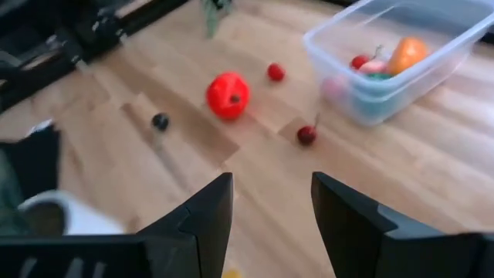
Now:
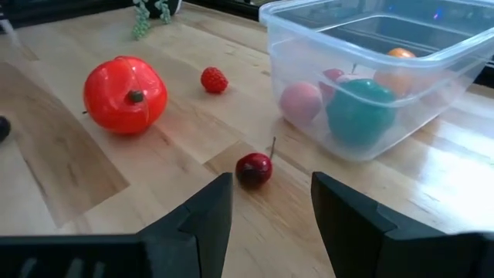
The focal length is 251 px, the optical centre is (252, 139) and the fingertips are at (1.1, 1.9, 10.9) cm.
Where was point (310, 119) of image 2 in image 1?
[340, 99]
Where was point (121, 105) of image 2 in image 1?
[228, 104]
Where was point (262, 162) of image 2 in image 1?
[311, 132]
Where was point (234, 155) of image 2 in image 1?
[295, 127]
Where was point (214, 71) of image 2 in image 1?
[276, 67]
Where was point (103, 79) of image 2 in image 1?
[217, 90]
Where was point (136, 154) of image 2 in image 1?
[238, 129]
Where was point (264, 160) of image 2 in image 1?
[312, 130]
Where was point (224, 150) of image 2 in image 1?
[288, 124]
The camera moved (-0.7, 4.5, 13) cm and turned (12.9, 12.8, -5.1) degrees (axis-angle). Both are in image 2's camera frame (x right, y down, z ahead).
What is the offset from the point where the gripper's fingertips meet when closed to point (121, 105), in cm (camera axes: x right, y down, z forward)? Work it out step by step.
Match in image 1: (228, 104)
Lens distortion: small
With the camera's turn undone = (228, 104) rotated by (-12.9, -12.8, 5.1) degrees = (170, 156)
Disparity in y = 156 - 105 = 51 px
Pixels from centre = 156 - 139 = 17 px
Depth = (focal length * move down - pixels from centre * move ahead) / disparity = (251 * 4.5 - 17 * 13) / 51 = (1129.5 - 221) / 51 = 908.5 / 51 = 17.8 cm
Right of the camera = (x - centre x) * depth / focal length = (121 - 252) * 17.8 / 251 = -9.3 cm
Down from the camera = (y - centre y) * depth / focal length = (105 - 139) * 17.8 / 251 = -2.4 cm
Offset = (right, down, depth) - fingertips = (-9.3, -2.4, 17.8) - (1.1, 1.9, 10.9) = (-10.4, -4.3, 6.9) cm
Between the fingers? no
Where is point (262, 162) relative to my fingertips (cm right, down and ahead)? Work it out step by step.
Match in image 1: (311, 132)
Lens distortion: small, but there's too little parallax to triangulate reliably
Estimated depth ≈ 15.4 cm
Right of the camera = (x - centre x) * depth / focal length = (262 - 252) * 15.4 / 251 = 0.6 cm
Down from the camera = (y - centre y) * depth / focal length = (162 - 139) * 15.4 / 251 = 1.4 cm
Offset = (right, down, depth) - fingertips = (0.6, 1.4, 15.4) - (1.1, 1.9, 10.9) = (-0.5, -0.5, 4.5) cm
Between the fingers? no
